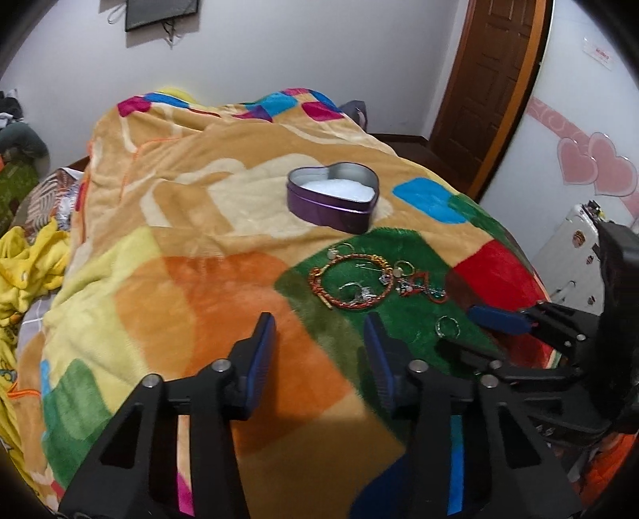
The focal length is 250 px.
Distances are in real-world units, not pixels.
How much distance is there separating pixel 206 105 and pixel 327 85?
2.537 ft

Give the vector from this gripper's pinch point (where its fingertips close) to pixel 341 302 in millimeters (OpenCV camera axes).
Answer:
(16, -2, 46)

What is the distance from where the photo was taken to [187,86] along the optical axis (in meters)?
0.964

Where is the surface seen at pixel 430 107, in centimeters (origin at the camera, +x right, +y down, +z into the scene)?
(99.1, -134.5, 175.0)

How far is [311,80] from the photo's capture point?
1.250 meters

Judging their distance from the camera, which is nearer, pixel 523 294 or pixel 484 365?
pixel 484 365

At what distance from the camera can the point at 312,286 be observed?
7.32 inches

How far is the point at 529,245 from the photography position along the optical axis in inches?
34.03

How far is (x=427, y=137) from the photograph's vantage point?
1.934 metres

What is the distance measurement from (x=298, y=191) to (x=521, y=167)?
1.162 meters

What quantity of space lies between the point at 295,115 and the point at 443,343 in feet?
2.336

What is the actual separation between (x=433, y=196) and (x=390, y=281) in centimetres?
18.2

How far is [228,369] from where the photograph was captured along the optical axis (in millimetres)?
76

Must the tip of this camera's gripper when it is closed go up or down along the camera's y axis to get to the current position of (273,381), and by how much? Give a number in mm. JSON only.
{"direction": "down", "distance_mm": 31}

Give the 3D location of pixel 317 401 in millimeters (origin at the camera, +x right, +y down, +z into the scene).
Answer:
(-2, 78, 116)

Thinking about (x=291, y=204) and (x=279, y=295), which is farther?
(x=291, y=204)

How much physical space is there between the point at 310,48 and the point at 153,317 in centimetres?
159.8

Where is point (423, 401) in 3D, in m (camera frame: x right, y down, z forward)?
(0.031, 0.043, 0.060)

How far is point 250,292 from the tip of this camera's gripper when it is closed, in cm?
5.6

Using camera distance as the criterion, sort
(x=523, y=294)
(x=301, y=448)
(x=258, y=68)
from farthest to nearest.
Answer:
(x=258, y=68) → (x=523, y=294) → (x=301, y=448)

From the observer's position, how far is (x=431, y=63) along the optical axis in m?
1.365

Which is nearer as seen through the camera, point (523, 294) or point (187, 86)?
point (523, 294)

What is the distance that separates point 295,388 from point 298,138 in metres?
0.338

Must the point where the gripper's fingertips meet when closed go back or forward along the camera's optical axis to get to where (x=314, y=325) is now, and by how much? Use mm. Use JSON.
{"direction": "forward", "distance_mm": 27}

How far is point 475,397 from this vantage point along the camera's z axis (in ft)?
0.201

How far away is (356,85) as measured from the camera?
54.38 inches

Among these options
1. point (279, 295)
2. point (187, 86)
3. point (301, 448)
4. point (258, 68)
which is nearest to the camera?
point (301, 448)
